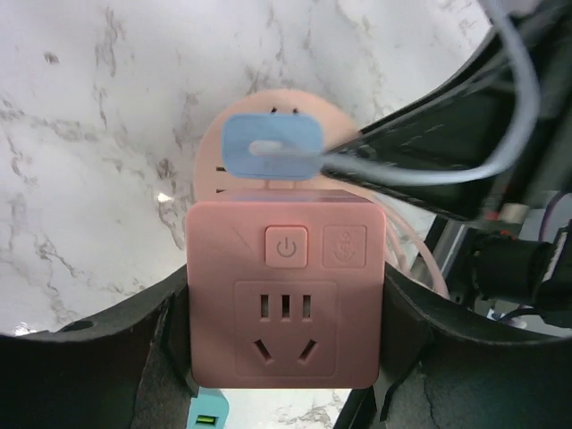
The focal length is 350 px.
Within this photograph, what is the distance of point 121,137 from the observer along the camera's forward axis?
210mm

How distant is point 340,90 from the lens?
289mm

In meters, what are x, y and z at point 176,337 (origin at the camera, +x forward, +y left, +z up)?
(0.097, 0.032, -0.034)

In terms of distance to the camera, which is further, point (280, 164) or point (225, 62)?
point (225, 62)

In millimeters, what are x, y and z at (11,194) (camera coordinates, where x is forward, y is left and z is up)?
(185, 149, 11)

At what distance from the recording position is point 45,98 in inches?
7.53

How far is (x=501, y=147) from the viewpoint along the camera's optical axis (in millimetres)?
152

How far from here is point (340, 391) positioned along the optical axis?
29.2 centimetres

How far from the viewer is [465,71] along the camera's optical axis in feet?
0.627

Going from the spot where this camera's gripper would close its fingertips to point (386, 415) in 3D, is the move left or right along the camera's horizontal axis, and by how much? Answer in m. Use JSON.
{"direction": "right", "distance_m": 0.032}

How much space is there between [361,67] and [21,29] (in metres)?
0.237

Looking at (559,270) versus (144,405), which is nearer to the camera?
(144,405)

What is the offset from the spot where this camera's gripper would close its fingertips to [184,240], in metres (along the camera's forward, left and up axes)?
(0.080, 0.068, 0.002)

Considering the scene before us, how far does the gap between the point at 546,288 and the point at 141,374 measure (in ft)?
1.012

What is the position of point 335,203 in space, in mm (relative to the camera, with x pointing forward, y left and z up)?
(102, -13, 4)

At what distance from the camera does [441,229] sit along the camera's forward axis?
357 millimetres

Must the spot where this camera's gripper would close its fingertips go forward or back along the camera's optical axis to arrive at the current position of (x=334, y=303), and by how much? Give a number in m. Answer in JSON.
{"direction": "back", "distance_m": 0.045}

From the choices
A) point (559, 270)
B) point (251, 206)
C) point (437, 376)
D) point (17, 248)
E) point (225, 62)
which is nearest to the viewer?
point (437, 376)

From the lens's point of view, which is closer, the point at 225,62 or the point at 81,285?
the point at 81,285

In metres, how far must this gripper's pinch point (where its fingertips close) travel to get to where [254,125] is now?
0.060

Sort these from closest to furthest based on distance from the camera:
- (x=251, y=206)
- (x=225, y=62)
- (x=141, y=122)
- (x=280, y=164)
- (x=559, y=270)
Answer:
(x=251, y=206) → (x=280, y=164) → (x=141, y=122) → (x=225, y=62) → (x=559, y=270)

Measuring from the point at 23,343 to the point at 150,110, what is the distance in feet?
0.661

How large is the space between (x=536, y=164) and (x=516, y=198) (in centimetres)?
1.7

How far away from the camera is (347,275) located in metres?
0.103

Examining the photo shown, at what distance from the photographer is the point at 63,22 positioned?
19.6 centimetres

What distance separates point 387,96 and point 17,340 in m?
0.323

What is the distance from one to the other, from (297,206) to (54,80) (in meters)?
0.178
